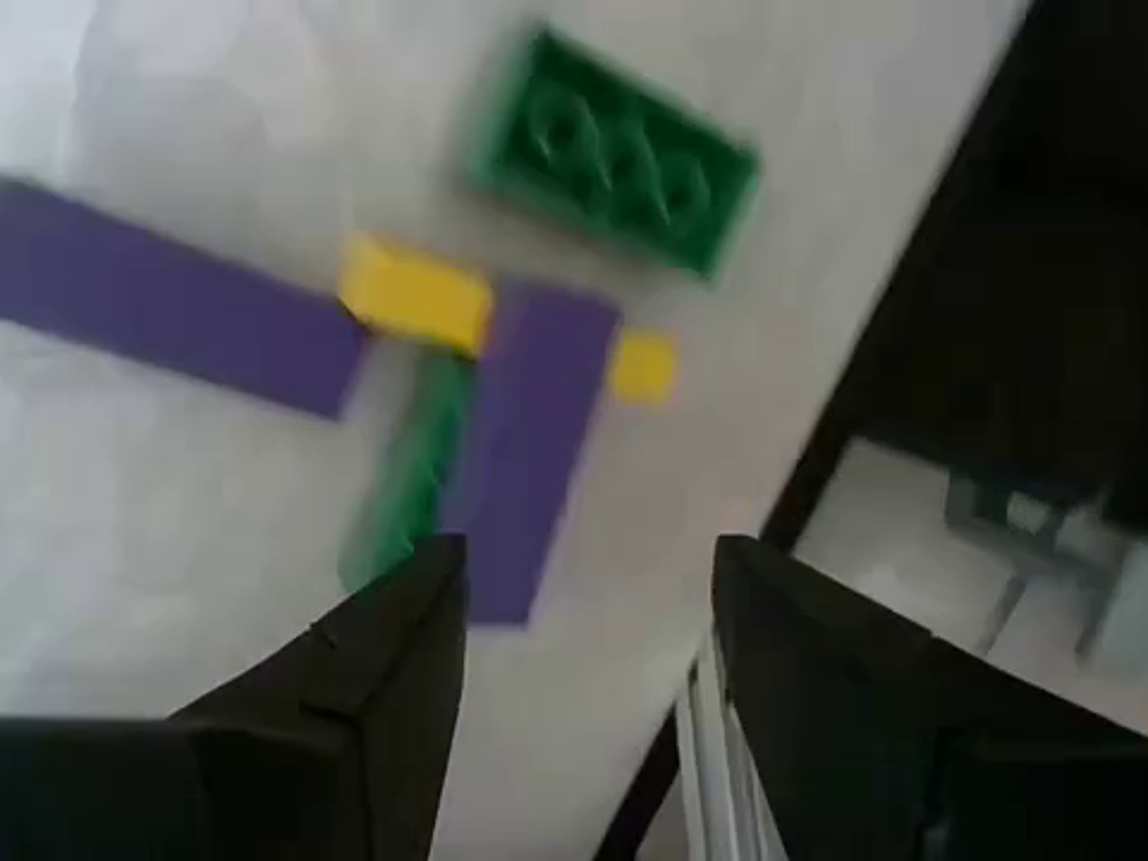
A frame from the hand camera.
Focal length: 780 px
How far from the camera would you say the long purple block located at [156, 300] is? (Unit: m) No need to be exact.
The long purple block located at [156, 300] sits about 0.14 metres away.

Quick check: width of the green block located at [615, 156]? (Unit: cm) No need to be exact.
Roughly 3 centimetres.

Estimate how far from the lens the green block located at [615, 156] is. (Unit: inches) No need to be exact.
Roughly 7 inches from the viewpoint.

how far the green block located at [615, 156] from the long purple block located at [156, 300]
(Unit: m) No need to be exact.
approx 0.10 metres

